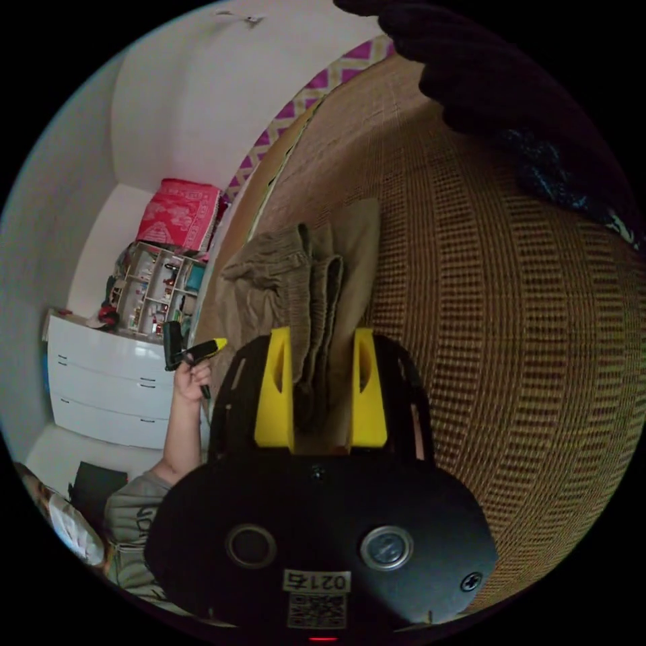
How far off is point (430,385) from whoever took this picture? -> 150 mm
Relative to point (438,188), how far back does point (210,299) sit? -> 969 mm
Is point (185,264) less than 1000 mm from the camera? Answer yes or no. -> No
